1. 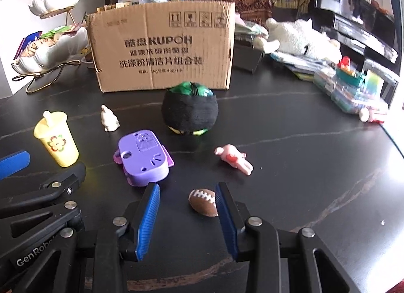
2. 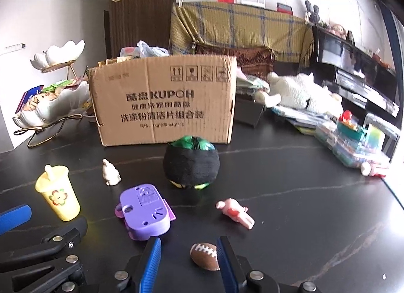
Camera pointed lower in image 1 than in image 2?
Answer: yes
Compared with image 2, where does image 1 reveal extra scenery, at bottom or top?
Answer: bottom
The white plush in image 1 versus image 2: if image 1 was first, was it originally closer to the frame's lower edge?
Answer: no
